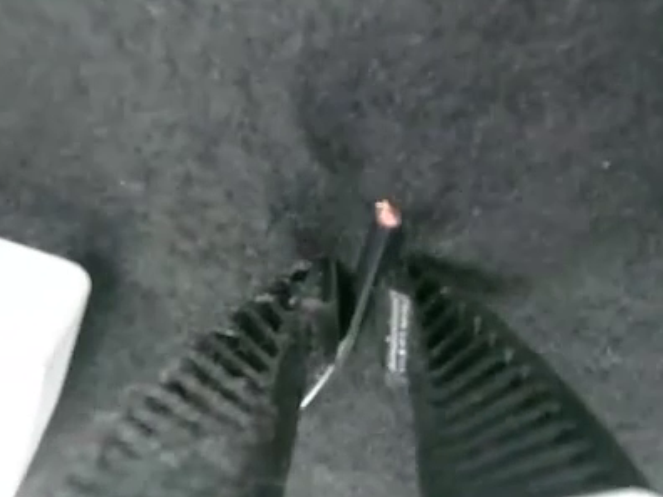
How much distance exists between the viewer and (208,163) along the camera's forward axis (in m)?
0.115

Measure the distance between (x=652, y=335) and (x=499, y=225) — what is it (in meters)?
0.035

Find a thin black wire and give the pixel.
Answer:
(365, 268)

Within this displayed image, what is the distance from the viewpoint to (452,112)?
0.106m

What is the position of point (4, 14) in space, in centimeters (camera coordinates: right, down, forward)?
(-4.4, -3.1, 10.3)

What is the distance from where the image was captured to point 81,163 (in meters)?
0.116

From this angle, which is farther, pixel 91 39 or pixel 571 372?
pixel 571 372

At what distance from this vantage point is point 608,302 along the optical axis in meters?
0.124

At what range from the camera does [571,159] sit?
10.9 cm

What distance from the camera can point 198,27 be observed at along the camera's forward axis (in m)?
0.102

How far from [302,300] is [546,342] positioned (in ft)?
0.144

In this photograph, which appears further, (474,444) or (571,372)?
(571,372)

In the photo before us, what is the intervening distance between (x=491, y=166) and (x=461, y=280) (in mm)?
22

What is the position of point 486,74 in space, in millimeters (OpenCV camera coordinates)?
(21, -24, 102)

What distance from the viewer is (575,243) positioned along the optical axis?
0.118 meters

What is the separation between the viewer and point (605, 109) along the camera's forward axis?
10.4cm

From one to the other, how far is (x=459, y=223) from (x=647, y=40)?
0.126ft
